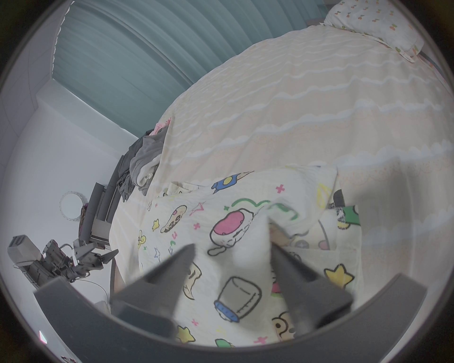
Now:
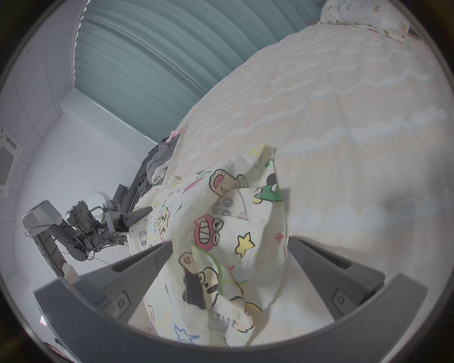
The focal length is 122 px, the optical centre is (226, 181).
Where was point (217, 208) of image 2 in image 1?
[287, 237]
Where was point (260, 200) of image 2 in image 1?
[347, 224]
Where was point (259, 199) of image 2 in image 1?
[345, 223]
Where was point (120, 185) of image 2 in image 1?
[96, 184]
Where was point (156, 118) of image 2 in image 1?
[136, 109]
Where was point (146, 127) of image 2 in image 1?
[124, 119]
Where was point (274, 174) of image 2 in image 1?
[341, 190]
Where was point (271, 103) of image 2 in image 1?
[305, 100]
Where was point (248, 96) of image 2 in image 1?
[265, 87]
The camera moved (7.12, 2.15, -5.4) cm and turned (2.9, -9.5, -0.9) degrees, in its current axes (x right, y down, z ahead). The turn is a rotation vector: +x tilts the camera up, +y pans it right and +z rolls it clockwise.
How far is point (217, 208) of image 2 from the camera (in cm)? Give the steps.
Same point in image 1: (287, 237)
Lens distortion: too large to triangulate
Depth by eye ≈ 12.5 cm
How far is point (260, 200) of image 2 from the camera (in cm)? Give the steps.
Same point in image 1: (347, 224)
Lens distortion: too large to triangulate
Depth by eye ≈ 9.9 cm
